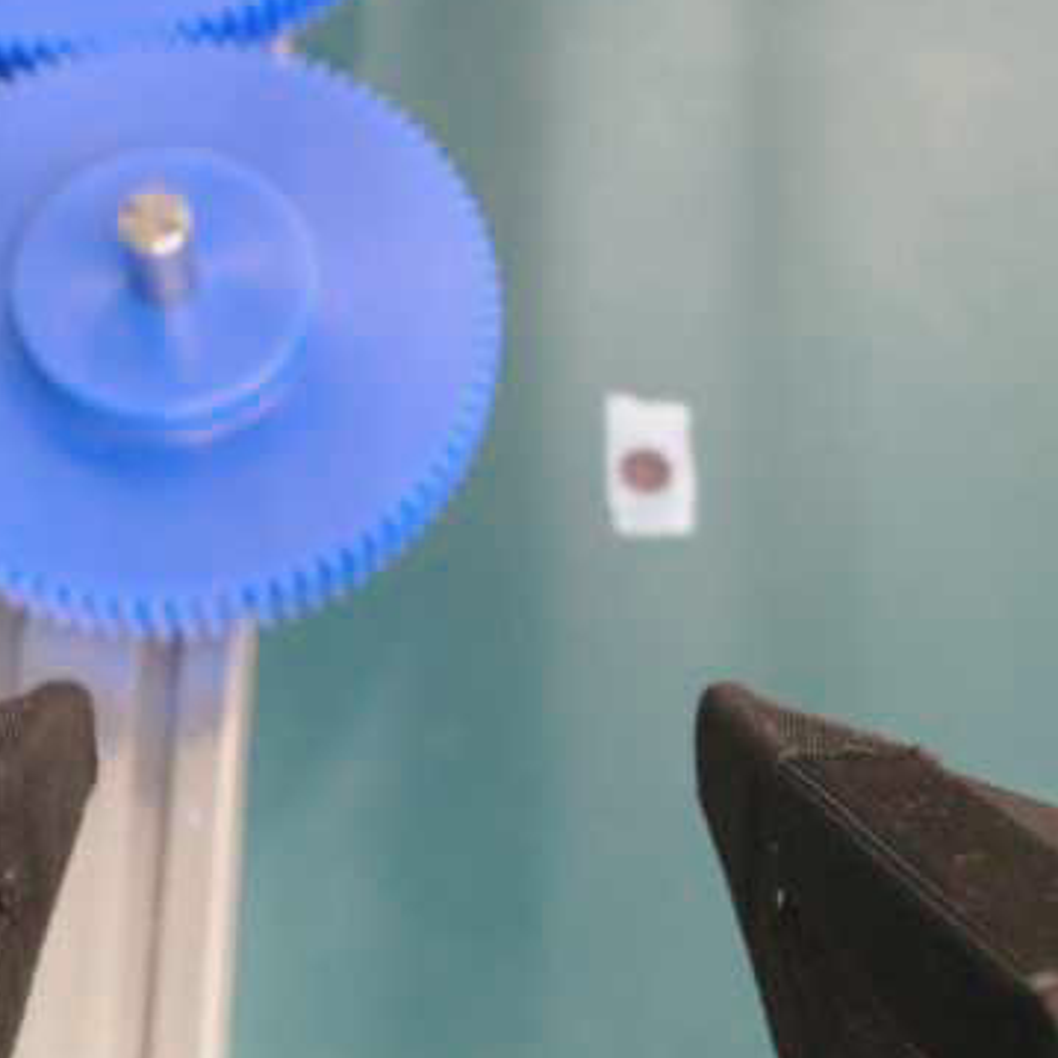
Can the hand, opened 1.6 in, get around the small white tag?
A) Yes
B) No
A
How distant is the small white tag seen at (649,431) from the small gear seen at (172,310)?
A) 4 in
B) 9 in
A
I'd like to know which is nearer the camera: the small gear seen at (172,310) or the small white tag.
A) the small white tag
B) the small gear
B
